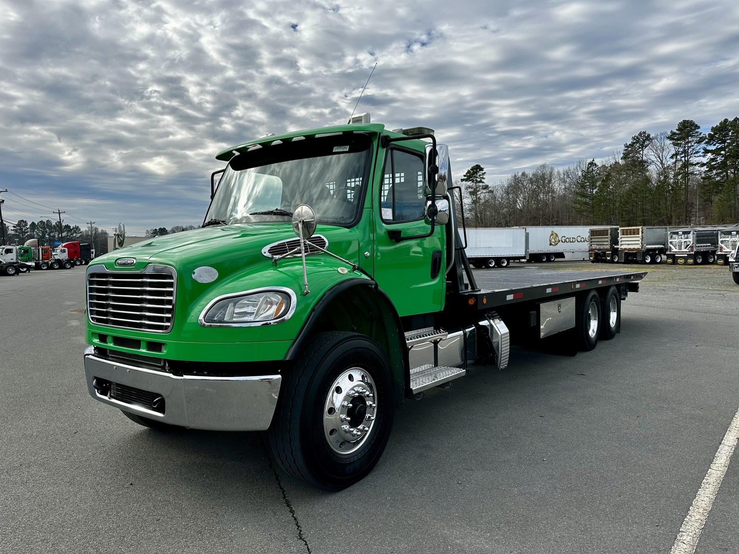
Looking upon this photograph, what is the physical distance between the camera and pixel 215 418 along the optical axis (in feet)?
9.89

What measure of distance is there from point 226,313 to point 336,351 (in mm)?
727

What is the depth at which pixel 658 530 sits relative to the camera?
9.42ft

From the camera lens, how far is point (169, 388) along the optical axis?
305 cm

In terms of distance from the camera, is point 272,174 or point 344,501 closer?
point 344,501

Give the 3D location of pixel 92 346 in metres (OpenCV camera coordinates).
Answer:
(-2.02, 0.51, 3.81)

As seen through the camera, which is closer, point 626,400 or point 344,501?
point 344,501

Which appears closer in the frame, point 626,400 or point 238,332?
point 238,332

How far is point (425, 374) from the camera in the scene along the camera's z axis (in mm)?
4457

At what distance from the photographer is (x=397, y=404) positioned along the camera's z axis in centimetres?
400

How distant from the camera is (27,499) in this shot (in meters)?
3.32

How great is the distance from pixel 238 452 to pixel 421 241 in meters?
2.28

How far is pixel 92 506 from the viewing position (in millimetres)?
3213

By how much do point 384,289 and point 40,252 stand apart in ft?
212

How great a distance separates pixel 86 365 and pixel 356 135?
8.64 feet

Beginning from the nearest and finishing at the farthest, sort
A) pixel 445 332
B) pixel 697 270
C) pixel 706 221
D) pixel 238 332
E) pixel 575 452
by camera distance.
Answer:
1. pixel 238 332
2. pixel 575 452
3. pixel 445 332
4. pixel 697 270
5. pixel 706 221

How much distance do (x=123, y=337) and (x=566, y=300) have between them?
595cm

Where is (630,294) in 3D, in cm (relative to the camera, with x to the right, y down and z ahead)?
(851, 57, 1703)

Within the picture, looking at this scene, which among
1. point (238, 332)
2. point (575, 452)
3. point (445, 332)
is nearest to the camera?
point (238, 332)

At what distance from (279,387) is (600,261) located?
163 ft

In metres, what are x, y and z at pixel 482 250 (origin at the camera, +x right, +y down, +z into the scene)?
(8.31, -1.95, 38.56)

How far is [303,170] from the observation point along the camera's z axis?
14.0 ft

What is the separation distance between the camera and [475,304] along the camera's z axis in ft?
16.9
